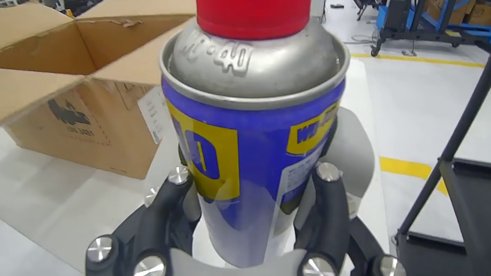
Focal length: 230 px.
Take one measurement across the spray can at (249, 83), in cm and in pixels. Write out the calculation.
Physical size ≈ 5.7 cm
Endpoints: (163, 90), (344, 77)
Size in the image = sqrt((344 - 163)^2 + (90 - 77)^2) = 181 px
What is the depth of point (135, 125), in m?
0.28
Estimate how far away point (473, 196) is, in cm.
44.5
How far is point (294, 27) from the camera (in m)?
0.07
